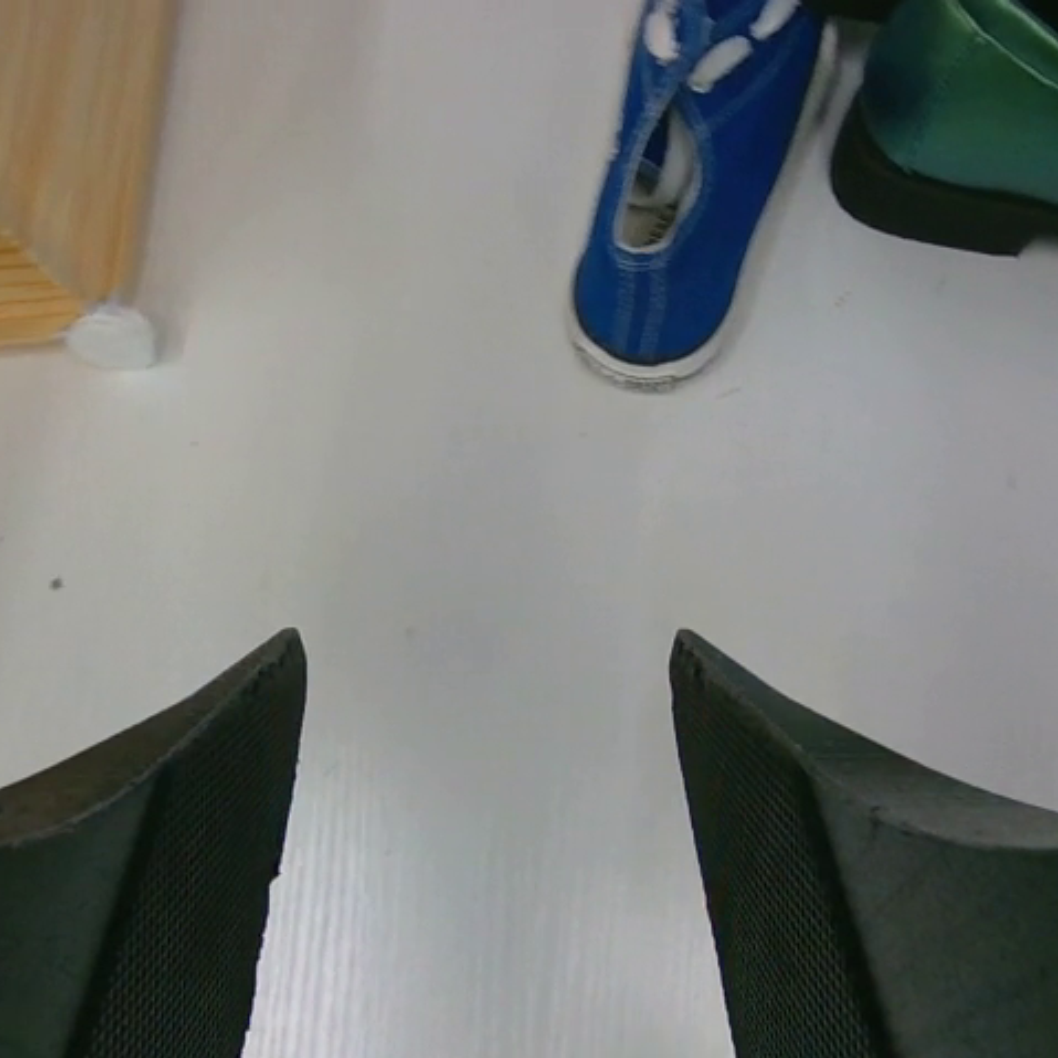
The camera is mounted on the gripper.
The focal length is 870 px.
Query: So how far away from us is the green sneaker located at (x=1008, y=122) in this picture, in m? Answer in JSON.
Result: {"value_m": 0.302}
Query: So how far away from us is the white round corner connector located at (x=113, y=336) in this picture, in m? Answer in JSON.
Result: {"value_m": 0.372}
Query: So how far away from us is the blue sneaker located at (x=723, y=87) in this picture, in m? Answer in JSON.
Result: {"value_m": 0.335}
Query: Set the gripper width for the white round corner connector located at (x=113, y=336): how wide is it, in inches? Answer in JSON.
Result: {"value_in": 1.5}
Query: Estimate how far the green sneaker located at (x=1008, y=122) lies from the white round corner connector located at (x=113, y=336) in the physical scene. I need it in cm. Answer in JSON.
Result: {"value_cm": 35.9}
